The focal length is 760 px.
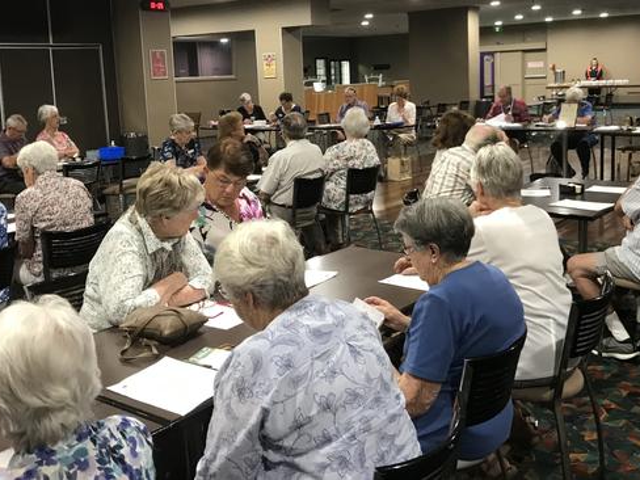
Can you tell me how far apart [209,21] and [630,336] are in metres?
14.7

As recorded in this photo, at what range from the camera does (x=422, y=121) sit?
16.1m

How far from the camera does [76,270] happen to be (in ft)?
15.3

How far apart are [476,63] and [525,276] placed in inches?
668

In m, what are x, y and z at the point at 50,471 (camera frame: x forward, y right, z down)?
(1.39, -0.49, 0.42)

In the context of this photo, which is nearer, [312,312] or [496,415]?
[312,312]

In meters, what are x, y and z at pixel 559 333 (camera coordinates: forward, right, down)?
(2.93, 0.93, 0.36)

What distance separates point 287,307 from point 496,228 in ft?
4.72

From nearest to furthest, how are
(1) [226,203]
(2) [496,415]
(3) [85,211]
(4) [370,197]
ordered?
(2) [496,415] → (1) [226,203] → (3) [85,211] → (4) [370,197]

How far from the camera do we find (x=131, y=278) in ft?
9.62

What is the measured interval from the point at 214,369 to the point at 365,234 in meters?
5.70

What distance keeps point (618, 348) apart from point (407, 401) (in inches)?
105

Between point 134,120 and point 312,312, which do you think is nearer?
point 312,312

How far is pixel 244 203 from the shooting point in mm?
4399

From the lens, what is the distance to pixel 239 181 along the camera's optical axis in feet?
13.5

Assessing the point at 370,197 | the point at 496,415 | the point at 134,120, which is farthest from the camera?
the point at 134,120

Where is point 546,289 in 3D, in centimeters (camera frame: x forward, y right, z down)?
(295, 88, 19)

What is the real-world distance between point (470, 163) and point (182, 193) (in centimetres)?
272

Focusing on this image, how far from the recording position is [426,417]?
2392mm

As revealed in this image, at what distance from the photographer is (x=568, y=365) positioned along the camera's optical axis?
2.92 meters

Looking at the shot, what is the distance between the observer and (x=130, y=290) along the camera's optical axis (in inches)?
114

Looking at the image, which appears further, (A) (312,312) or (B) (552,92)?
(B) (552,92)

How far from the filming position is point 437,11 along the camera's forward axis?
740 inches
